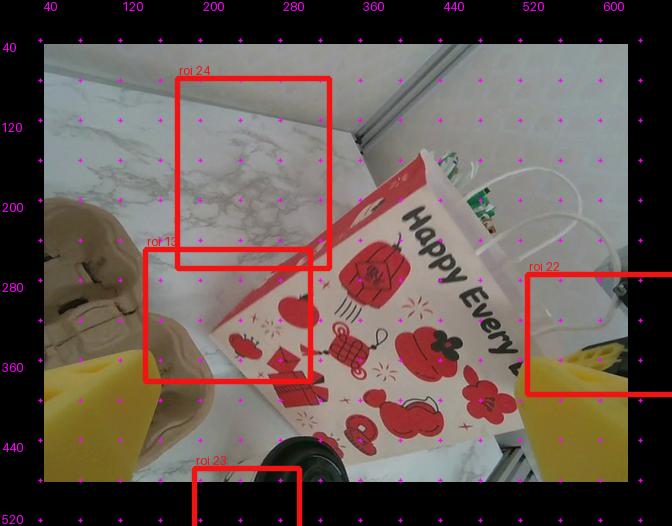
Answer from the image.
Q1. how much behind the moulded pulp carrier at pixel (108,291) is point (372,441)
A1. I'd say 0.048 m.

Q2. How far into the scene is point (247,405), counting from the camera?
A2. Its depth is about 0.388 m.

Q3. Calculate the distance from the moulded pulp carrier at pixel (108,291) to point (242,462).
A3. I'd say 0.200 m.

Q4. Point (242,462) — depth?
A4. Looks like 0.337 m.

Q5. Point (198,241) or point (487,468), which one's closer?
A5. Going with point (198,241).

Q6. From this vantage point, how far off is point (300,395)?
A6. Maybe 0.369 m.

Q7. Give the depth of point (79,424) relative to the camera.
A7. Around 0.067 m.

